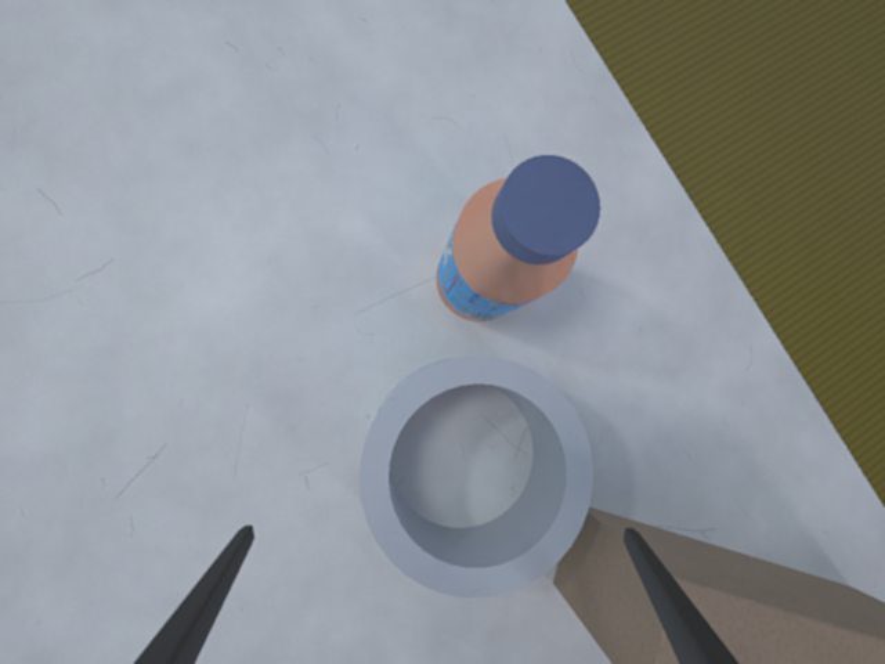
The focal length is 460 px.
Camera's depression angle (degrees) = 83
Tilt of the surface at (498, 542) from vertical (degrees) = 0
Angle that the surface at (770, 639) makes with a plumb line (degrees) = 90
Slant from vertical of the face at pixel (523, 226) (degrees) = 90
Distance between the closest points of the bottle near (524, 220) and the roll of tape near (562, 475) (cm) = 2
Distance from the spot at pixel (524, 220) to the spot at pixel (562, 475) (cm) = 12
